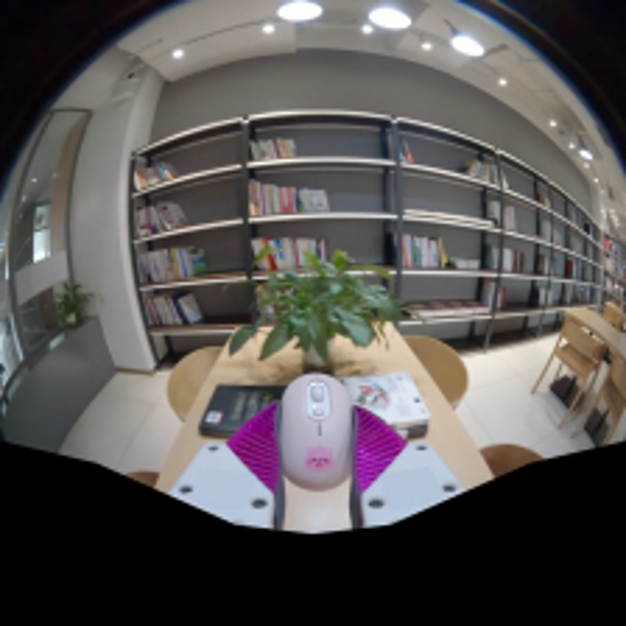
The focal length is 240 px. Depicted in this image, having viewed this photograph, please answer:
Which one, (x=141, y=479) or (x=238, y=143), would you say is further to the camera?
(x=238, y=143)

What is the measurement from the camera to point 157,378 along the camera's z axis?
1930 mm

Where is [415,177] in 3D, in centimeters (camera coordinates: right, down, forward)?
(89.3, -118.7, 178.1)

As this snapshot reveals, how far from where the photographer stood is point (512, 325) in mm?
2304

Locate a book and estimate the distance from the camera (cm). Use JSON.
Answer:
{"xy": [395, 401], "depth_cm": 52.7}

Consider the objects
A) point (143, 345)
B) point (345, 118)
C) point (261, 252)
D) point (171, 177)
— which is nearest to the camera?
point (261, 252)

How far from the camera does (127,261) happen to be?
160.8 centimetres

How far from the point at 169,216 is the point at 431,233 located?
228.8 centimetres

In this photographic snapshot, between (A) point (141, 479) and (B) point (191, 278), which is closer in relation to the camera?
(A) point (141, 479)

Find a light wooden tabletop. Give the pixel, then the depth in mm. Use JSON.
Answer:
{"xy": [415, 367], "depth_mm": 741}

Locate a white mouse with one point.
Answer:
(317,431)

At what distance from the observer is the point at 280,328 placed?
1.875 ft

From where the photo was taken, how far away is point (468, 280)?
84.42 inches

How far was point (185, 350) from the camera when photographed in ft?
7.684

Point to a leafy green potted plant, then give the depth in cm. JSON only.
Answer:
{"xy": [314, 303], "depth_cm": 58.2}

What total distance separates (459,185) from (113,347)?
380.0cm

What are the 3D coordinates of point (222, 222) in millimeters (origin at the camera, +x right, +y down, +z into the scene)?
(-679, -670, 1646)

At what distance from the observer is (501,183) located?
146.5cm

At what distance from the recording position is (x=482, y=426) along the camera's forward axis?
1.222 metres

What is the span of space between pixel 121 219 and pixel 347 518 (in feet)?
7.666

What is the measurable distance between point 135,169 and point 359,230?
2.104 metres
